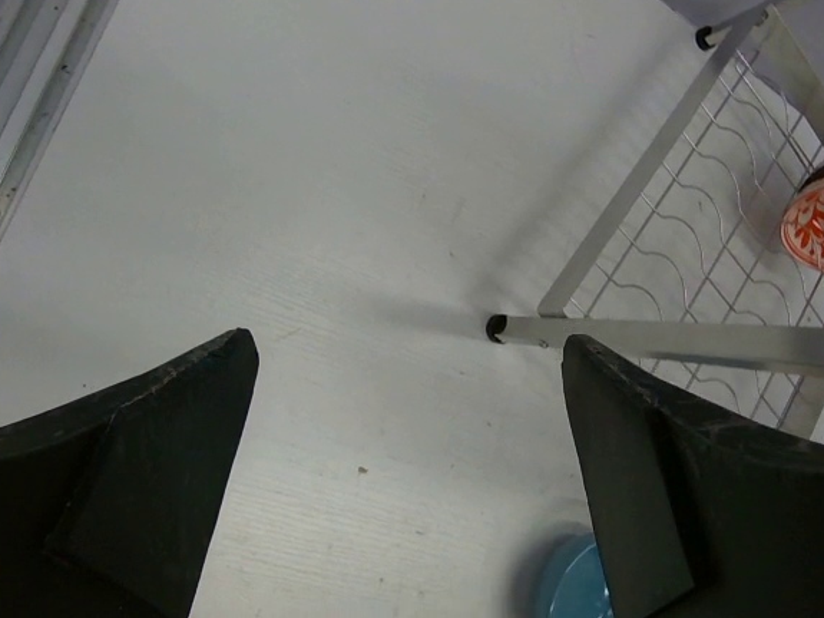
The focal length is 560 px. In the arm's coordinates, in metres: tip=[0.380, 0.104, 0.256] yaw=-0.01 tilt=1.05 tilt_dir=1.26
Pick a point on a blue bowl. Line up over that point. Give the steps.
Blue bowl: pixel (572, 594)
Going straight down, the gripper lands at: (251, 341)
Offset right in the image ≈ 0.259 m
Offset up in the image ≈ -0.206 m
Image right, in the arm's axes = (cos(yaw), sin(yaw)) = (cos(-0.01), sin(-0.01)) = (1.000, -0.010)
Image up, in the arm's axes = (-sin(yaw), cos(yaw)) = (0.010, 1.000)
Move = offset right × image right + offset up × image up = 0.259 × (1.000, -0.010) + (-0.206) × (0.010, 1.000) = (0.257, -0.209) m
New position = tip + move = (0.380, 0.104) + (0.257, -0.209) = (0.637, -0.105) m
Length of the move = √(0.257² + (-0.209)²) = 0.331 m
Lined up before moving (within 0.02 m)? 0.331 ≥ 0.02, so no
